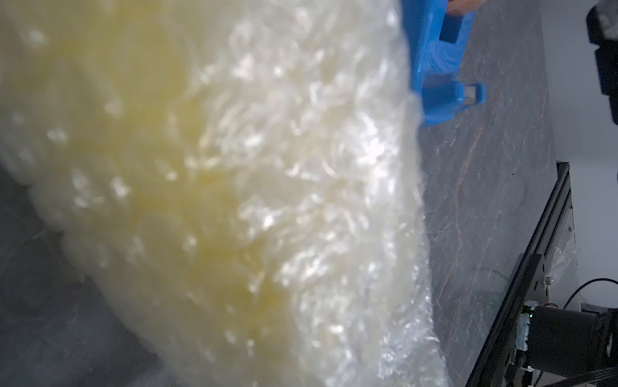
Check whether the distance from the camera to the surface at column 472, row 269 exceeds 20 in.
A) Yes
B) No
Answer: B
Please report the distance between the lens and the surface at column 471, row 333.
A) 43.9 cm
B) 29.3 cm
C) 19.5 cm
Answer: B
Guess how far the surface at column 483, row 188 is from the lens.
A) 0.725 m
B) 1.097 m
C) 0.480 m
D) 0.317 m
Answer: D
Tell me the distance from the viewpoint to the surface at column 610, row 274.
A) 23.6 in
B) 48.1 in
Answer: A
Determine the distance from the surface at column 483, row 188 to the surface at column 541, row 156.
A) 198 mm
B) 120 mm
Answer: A
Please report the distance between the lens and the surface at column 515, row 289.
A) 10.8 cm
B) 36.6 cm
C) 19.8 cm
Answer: B
